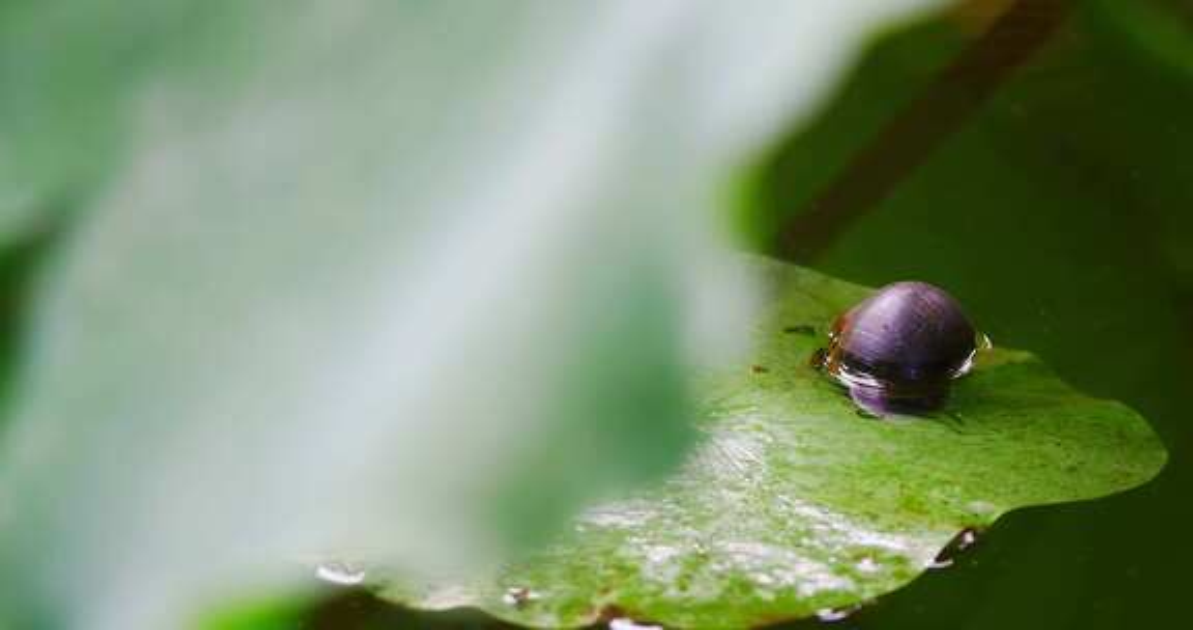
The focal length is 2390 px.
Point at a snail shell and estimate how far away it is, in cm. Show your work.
Pixel: (901, 349)
Edge pixels: (829, 374), (972, 326)
Apparent span = sqrt((972 - 829)^2 + (374 - 326)^2) = 151 px
Real span ≈ 3.0 cm
Depth = focal length * real span / apparent span = 2390 * 3.0 / 151 = 47.5 cm
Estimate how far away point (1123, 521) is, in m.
0.430
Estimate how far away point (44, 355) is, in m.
0.214
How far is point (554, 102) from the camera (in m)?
0.220
